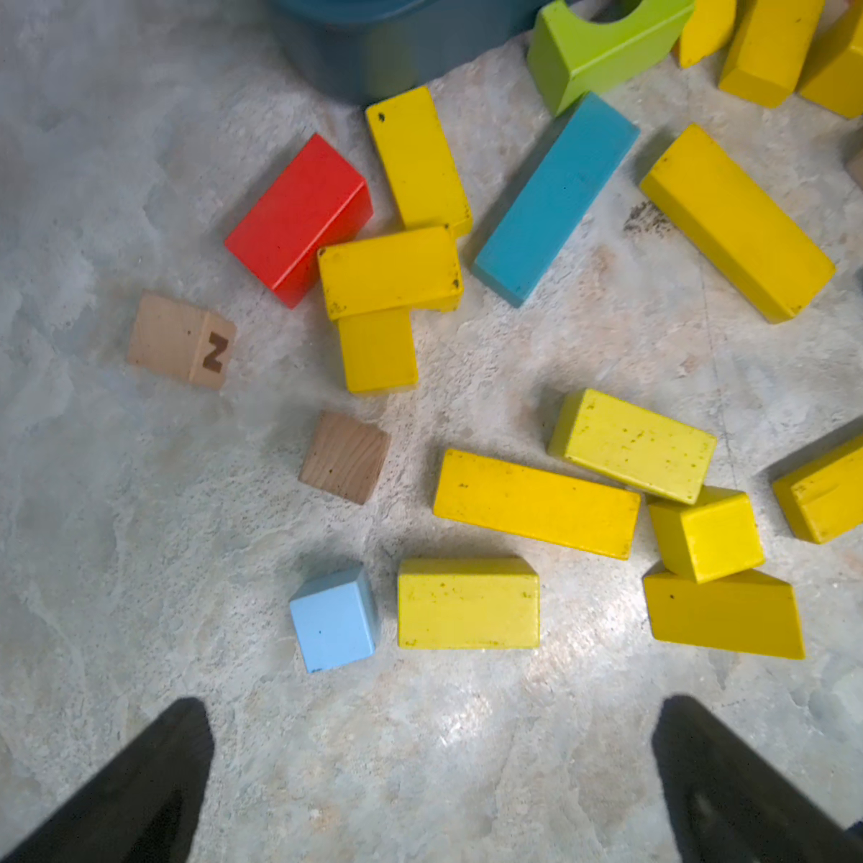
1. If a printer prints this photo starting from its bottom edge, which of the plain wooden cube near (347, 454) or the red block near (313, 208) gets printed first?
the plain wooden cube
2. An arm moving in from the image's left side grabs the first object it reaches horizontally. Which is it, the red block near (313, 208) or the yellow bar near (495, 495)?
the red block
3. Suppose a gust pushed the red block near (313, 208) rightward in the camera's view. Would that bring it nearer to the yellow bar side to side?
yes
